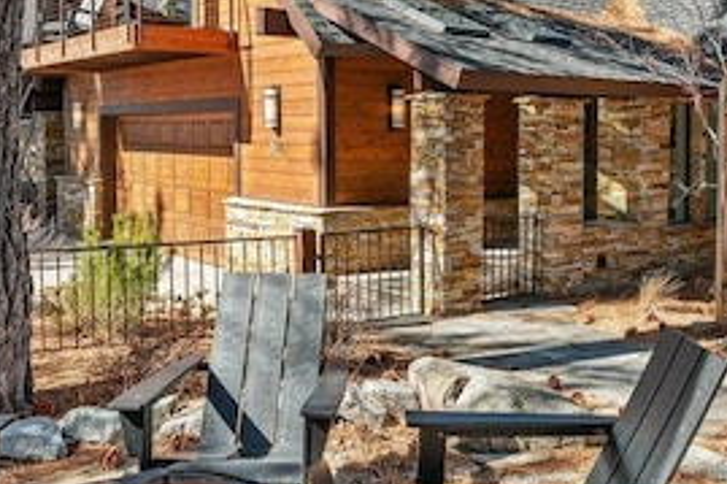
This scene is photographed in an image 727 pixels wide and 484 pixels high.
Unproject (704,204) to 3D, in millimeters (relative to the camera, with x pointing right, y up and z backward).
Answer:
(4417, 492, -11087)

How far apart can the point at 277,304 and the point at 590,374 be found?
3112 millimetres

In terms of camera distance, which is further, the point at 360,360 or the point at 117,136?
the point at 117,136

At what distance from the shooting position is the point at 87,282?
27.3ft

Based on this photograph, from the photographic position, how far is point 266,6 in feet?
36.1

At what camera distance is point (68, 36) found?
14026 millimetres

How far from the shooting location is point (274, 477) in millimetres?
3797

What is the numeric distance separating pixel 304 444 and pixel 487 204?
8.38 m

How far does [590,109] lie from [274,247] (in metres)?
4.50

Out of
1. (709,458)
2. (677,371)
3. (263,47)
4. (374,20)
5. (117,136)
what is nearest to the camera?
(677,371)

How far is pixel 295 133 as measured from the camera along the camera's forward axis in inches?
436

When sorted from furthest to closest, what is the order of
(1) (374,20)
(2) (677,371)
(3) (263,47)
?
(3) (263,47) → (1) (374,20) → (2) (677,371)

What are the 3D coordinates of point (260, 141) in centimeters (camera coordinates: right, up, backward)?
(-133, 135, -1181)

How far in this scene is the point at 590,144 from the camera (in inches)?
453

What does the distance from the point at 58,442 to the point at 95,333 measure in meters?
2.89

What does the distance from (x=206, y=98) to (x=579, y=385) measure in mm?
8275

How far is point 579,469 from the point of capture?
4.71 metres

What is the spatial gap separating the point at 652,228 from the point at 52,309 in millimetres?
6448

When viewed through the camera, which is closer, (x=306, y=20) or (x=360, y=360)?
(x=360, y=360)

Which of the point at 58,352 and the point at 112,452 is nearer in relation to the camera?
the point at 112,452

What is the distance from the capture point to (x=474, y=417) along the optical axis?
3471 mm

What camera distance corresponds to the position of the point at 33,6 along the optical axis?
1434 centimetres

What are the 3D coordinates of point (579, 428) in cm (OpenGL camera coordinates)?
(84, -71, -342)
